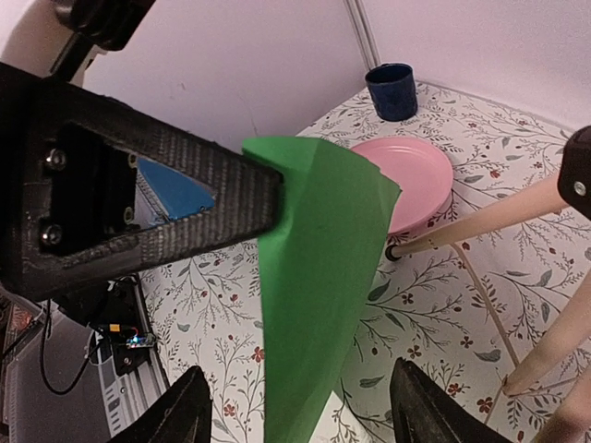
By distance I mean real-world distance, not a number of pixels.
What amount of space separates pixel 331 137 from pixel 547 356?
1.752ft

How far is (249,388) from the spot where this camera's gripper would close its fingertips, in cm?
27.5

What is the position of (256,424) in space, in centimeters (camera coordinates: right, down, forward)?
(-4.4, 22.2, 29.1)

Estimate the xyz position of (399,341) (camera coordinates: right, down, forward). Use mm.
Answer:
(106, 127, 299)

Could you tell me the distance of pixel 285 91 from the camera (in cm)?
66.9

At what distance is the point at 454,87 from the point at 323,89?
12.15 inches

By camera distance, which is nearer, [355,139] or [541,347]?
[541,347]

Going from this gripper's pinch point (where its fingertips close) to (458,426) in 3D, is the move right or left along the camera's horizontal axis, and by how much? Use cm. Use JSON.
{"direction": "right", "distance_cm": 3.5}

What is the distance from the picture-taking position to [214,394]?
0.332 m

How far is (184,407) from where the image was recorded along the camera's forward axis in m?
0.072

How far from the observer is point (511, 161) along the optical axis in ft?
1.266

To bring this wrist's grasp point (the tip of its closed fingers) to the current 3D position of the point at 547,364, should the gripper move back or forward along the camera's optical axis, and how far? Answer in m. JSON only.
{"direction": "forward", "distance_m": 0.030}

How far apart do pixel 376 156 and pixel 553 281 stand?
1.053 feet

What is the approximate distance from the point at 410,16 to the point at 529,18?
26.3 centimetres

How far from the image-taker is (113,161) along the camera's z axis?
0.090 m

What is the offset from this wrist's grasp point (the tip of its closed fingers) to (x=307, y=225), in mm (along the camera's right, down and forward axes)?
(2, -51, -7)

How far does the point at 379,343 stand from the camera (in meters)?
0.306

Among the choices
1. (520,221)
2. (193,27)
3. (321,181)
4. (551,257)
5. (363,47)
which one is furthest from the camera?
(363,47)

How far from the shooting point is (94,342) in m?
0.463

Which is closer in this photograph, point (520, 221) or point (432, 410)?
point (432, 410)

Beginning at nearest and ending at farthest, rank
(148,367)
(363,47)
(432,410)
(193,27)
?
1. (432,410)
2. (148,367)
3. (193,27)
4. (363,47)

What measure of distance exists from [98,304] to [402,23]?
78.0cm

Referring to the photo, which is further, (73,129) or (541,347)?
(541,347)

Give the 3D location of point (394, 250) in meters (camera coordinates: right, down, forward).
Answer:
(0.110, 0.035, 0.342)

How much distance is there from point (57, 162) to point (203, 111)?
577 millimetres

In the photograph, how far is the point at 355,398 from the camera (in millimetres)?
277

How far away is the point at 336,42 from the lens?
2.192ft
